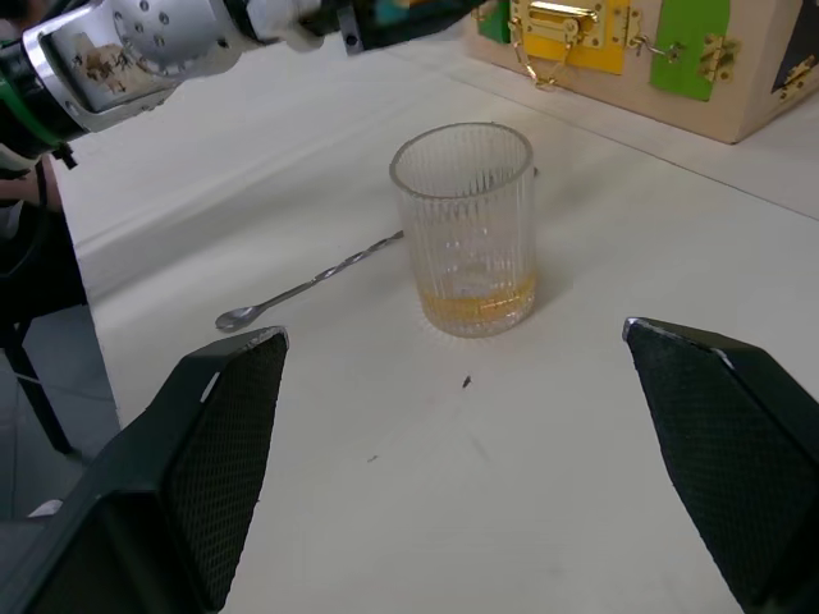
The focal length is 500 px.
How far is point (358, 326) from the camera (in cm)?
29.7
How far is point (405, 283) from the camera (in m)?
0.32
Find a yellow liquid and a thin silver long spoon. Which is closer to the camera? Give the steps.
Yellow liquid: pixel (470, 316), depth ~ 27.1 cm
Thin silver long spoon: pixel (234, 320), depth ~ 31.5 cm
Compare the depths: 27.1 < 31.5
Closer to the camera: yellow liquid
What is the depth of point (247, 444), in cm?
8.0
